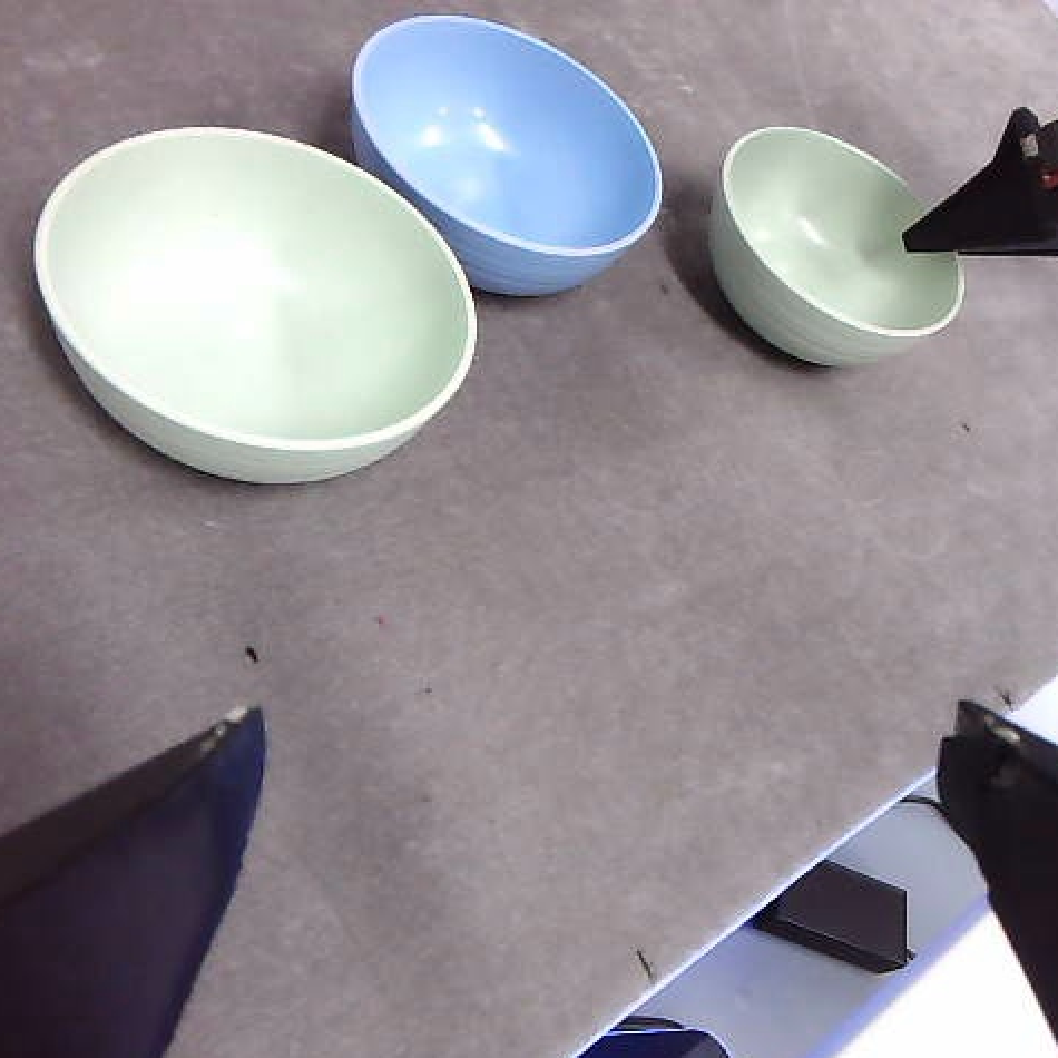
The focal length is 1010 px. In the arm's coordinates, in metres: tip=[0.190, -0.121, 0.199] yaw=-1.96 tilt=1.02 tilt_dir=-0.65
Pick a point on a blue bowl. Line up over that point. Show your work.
Blue bowl: pixel (504, 143)
Going straight down, the gripper lands at: (342, 1010)
Offset right in the picture: about 0.018 m
Offset up in the picture: about 0.383 m
Picture right, in the arm's axes = (cos(yaw), sin(yaw)) = (cos(-1.96), sin(-1.96)) = (-0.379, -0.925)
Picture up, in the arm's axes = (-sin(yaw), cos(yaw)) = (0.925, -0.379)
Move = offset right * picture right + offset up * picture up = 0.018 * (-0.379, -0.925) + 0.383 * (0.925, -0.379) = (0.347, -0.162) m
Target = tip + move = (0.190, -0.121) + (0.347, -0.162) = (0.537, -0.283) m
Length of the move = sqrt(0.347^2 + (-0.162)^2) = 0.383 m
Lined up before moving (within 0.02 m)? 0.383 >= 0.02, so no
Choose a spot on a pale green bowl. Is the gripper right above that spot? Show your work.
Pale green bowl: pixel (248, 290)
Going straight down, the gripper lands at: (342, 1010)
Offset right in the picture: about -0.074 m
Offset up in the picture: about 0.244 m
Picture right, in the arm's axes = (cos(yaw), sin(yaw)) = (cos(-1.96), sin(-1.96)) = (-0.379, -0.925)
Picture up, in the arm's axes = (-sin(yaw), cos(yaw)) = (0.925, -0.379)
Move = offset right * picture right + offset up * picture up = -0.074 * (-0.379, -0.925) + 0.244 * (0.925, -0.379) = (0.254, -0.024) m
Target = tip + move = (0.190, -0.121) + (0.254, -0.024) = (0.444, -0.145) m
Length of the move = sqrt(0.254^2 + (-0.024)^2) = 0.255 m
Lined up (within 0.02 m)? 0.255 >= 0.02, so no
